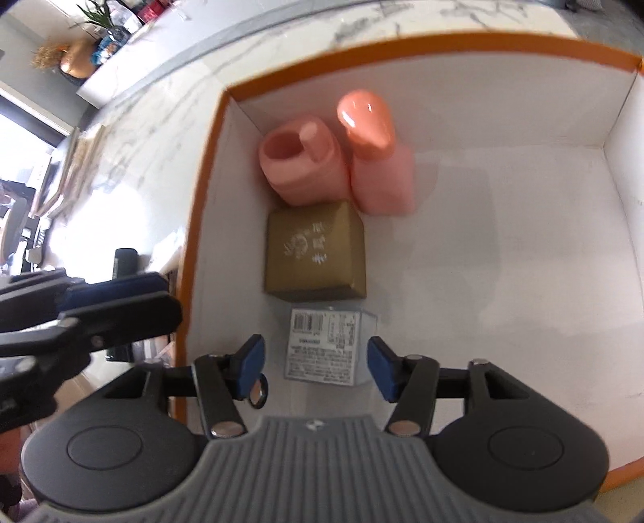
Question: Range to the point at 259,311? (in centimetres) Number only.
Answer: 19.6

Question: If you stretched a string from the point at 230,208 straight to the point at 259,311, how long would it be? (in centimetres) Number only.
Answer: 6.9

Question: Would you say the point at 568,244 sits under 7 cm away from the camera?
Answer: no

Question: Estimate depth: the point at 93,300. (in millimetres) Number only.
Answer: 90

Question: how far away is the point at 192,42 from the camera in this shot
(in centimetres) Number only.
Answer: 135.1

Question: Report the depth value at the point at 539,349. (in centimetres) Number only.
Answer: 16.3

